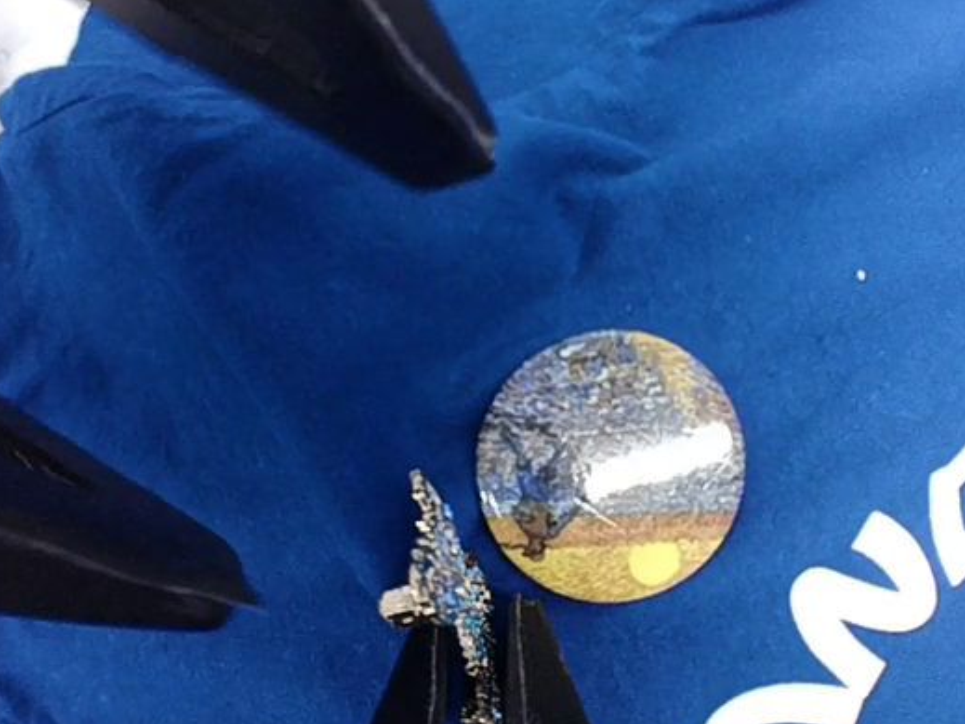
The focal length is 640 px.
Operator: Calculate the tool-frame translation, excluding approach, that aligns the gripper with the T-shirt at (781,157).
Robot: You'd move 66 mm right and 67 mm up.
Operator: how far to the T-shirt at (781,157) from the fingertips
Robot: Looks like 110 mm.
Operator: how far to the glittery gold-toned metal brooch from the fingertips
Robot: Looks like 14 mm.
